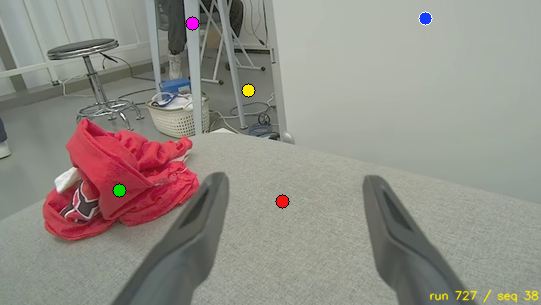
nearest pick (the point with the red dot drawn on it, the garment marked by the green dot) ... The garment marked by the green dot
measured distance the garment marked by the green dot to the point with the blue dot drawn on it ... 51cm
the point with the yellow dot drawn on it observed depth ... 224cm
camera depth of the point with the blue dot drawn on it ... 53cm
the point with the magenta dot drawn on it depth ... 119cm
